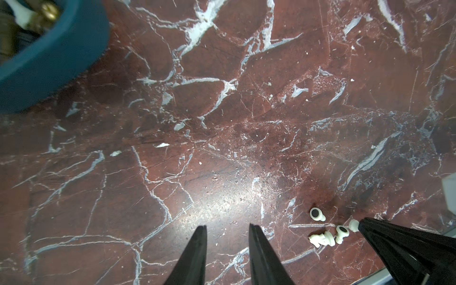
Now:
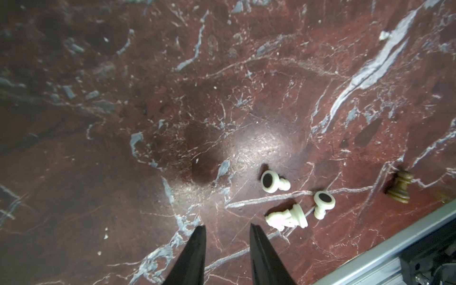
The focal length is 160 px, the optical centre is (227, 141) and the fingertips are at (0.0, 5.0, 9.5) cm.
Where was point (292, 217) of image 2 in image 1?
[325, 238]
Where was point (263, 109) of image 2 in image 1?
[315, 174]
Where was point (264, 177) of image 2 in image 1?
[312, 211]
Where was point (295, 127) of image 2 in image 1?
[329, 185]
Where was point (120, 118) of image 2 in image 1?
[251, 169]
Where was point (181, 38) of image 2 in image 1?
[286, 138]
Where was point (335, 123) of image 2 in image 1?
[349, 186]
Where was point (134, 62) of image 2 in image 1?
[264, 145]
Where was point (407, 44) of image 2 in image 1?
[384, 152]
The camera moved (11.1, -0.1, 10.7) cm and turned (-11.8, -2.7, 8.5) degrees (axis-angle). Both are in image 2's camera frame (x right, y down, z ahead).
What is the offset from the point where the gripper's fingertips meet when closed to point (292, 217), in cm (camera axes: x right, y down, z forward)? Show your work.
Same point in image 1: (325, 238)
Lens distortion: small
With the camera's turn undone = (325, 238) rotated by (11.8, 2.7, -8.5) degrees = (337, 185)
Disparity in x = 337 − 292 = 45 px
Pixels from centre = 337 − 227 = 110 px
Depth = (focal length × move right − pixels from centre × move ahead) ÷ disparity = (160 × 11.1 − 110 × 10.7) ÷ 45 = (1776 − 1177) ÷ 45 = 599 ÷ 45 = 13.3 cm
Right of the camera ≈ 5.4 cm
Down from the camera ≈ 5.9 cm
From the fingertips = (right, down, depth) − fingertips = (5.4, 5.9, 13.3) − (0.0, 5.0, 9.5) = (5.4, 0.9, 3.8) cm
Between the fingers? no
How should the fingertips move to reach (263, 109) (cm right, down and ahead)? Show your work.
Same point in image 1: (315, 174)
Lens distortion: small
With the camera's turn undone = (315, 174) rotated by (11.8, 2.7, -8.5) degrees = (325, 127)
Disparity in x = 325 − 263 = 62 px
Pixels from centre = 325 − 227 = 98 px
Depth = (focal length × move right − pixels from centre × move ahead) ÷ disparity = (160 × 11.1 − 98 × 10.7) ÷ 62 = (1776 − 1048.6) ÷ 62 = 727.4 ÷ 62 = 11.7 cm
Right of the camera ≈ 2.7 cm
Down from the camera ≈ -2.2 cm
From the fingertips = (right, down, depth) − fingertips = (2.7, -2.2, 11.7) − (0.0, 5.0, 9.5) = (2.7, -7.2, 2.2) cm
Between the fingers? no
